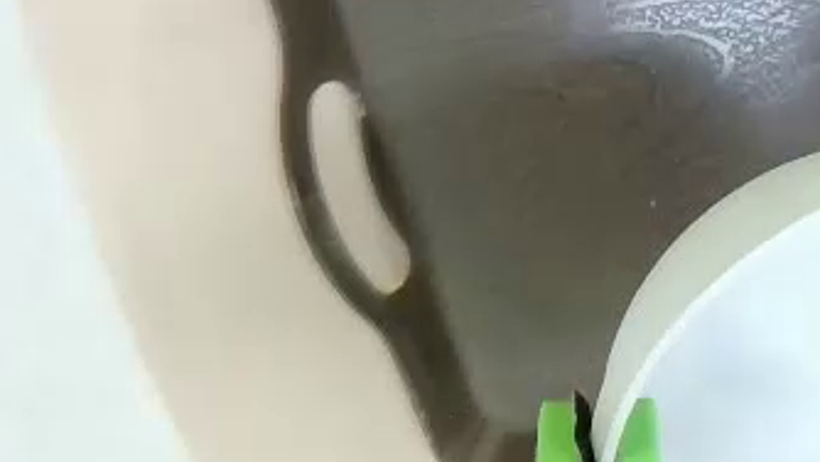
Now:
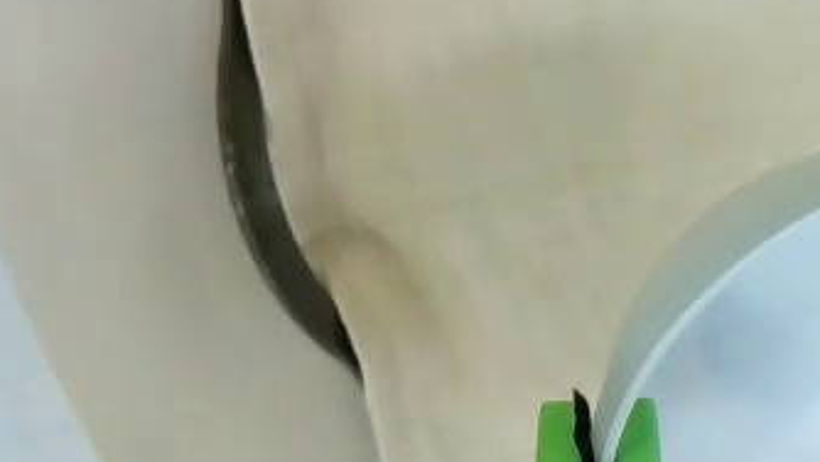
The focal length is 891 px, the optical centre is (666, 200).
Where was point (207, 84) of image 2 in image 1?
[275, 122]
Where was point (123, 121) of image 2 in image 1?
[211, 152]
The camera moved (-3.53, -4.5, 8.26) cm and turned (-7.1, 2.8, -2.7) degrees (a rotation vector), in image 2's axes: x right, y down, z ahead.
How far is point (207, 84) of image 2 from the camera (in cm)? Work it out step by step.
Match in image 1: (275, 122)
Lens distortion: too large to triangulate
Estimated depth ~ 23.6 cm
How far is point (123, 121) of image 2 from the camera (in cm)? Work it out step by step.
Match in image 1: (211, 152)
Lens distortion: too large to triangulate
Estimated depth ~ 23.5 cm
